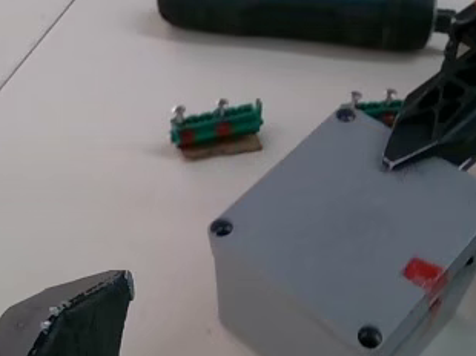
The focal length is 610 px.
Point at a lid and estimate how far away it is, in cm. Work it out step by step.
Location: (353, 227)
Opposite edges: (277, 165), (443, 285)
Size in pixels = √((443 - 277)² + (285 - 165)²) = 205 px
Physical size ≈ 7.2 cm
Depth = focal length · physical size / size in pixels = 610 · 7.2 / 205 = 21.4 cm
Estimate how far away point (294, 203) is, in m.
0.212
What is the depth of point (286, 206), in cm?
21.1
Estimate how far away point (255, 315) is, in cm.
22.0
